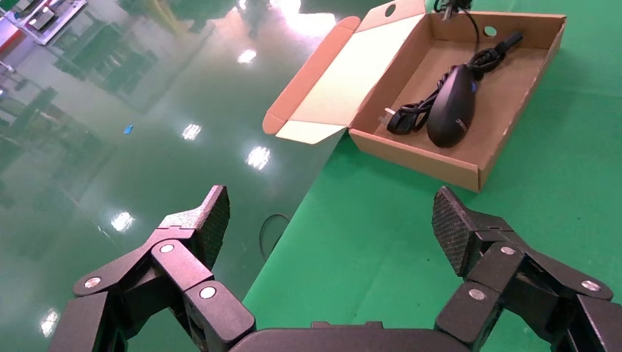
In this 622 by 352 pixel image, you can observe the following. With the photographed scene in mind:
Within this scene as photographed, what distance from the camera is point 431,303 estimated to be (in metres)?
0.349

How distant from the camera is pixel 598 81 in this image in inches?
14.80

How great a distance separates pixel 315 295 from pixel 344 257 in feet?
0.199

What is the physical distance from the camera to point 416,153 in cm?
38.6

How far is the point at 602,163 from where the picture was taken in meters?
0.338

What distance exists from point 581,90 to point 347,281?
366 mm

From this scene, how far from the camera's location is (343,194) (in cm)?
45.6

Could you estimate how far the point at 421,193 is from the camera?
0.410 metres

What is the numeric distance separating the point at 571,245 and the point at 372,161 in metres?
0.243

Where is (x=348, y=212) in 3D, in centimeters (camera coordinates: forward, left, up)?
(44.1, -5.0, -4.5)

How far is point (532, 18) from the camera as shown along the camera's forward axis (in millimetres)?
405

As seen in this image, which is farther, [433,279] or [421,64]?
[421,64]

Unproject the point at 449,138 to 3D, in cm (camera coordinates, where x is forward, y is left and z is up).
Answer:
(40.0, -17.4, 5.2)

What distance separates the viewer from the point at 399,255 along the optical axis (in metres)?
0.387

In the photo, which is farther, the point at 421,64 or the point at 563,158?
the point at 421,64

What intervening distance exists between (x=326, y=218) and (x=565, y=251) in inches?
10.65

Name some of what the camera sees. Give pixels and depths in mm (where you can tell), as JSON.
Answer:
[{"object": "power cord", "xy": [406, 114]}, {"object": "black mouse", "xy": [450, 110], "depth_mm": 394}, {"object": "box", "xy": [411, 150]}]
